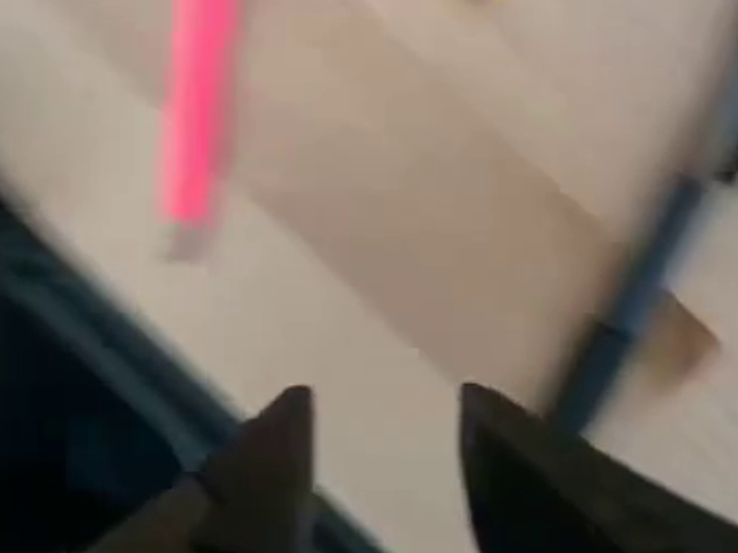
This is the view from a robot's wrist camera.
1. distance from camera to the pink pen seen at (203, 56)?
16.0 centimeters
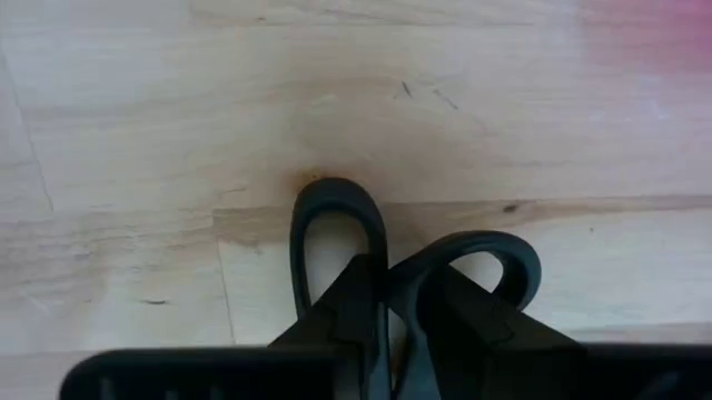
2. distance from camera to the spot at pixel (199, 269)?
9.9 centimeters
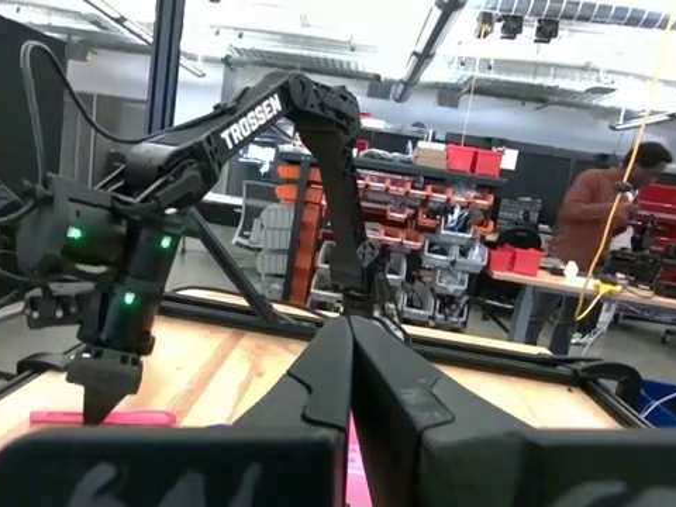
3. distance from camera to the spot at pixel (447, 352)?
74.9 centimeters
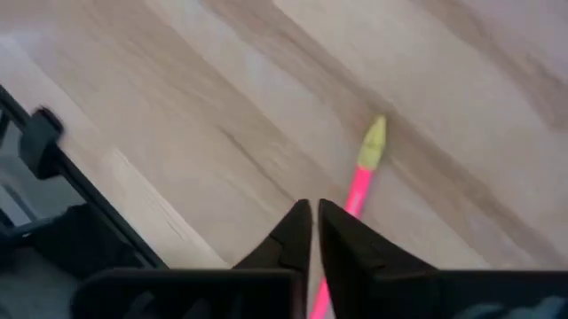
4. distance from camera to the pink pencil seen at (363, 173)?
13.9 centimeters
